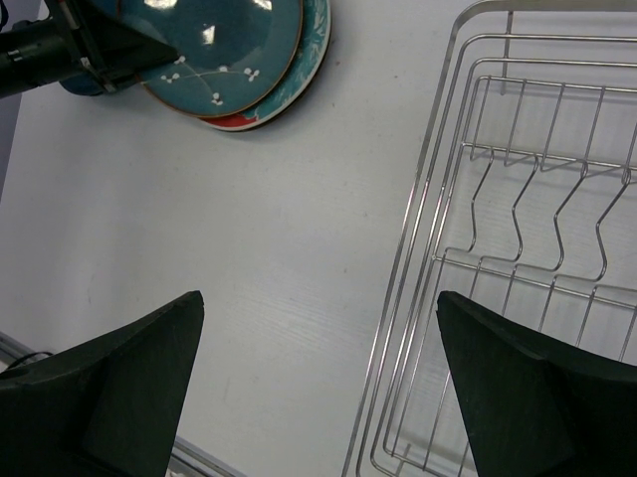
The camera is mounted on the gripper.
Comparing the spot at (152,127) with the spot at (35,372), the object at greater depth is the spot at (152,127).
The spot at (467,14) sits 29.3 cm from the camera.
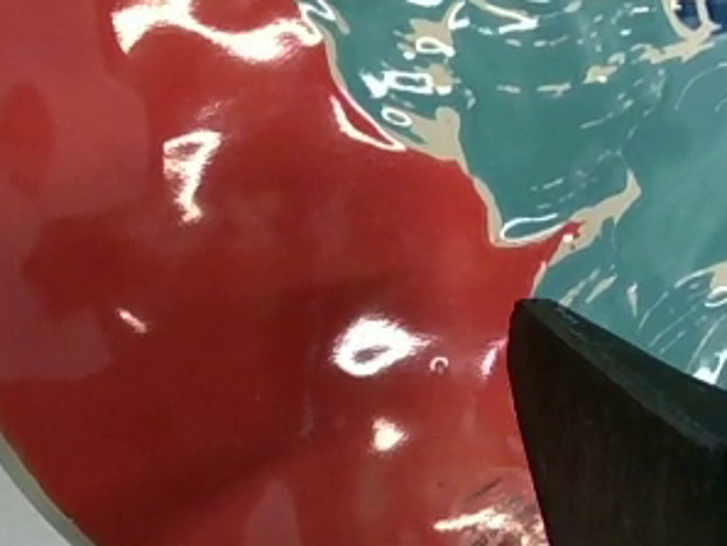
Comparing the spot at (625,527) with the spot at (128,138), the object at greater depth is the spot at (128,138).
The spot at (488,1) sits 16.7 cm from the camera.
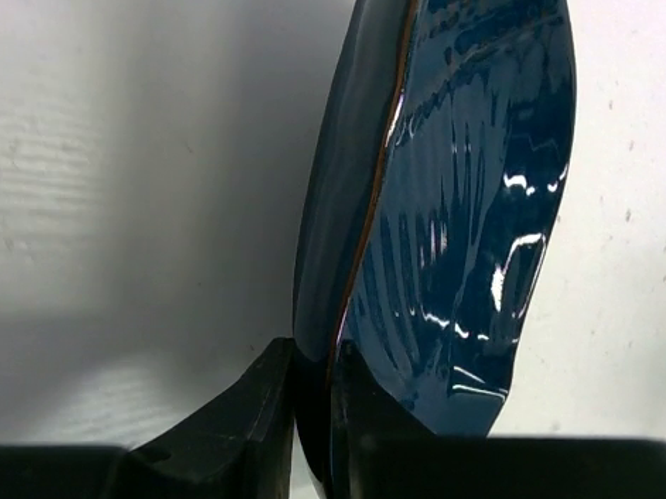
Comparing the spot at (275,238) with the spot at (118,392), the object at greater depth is the spot at (275,238).
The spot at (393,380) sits 17.4 cm from the camera.
